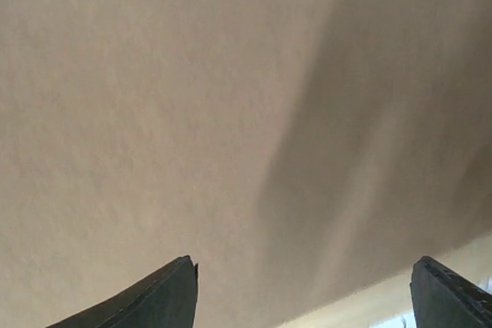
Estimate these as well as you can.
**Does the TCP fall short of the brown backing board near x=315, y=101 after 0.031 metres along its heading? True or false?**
true

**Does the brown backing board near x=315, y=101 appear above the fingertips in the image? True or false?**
true

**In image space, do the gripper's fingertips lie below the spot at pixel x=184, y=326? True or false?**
false

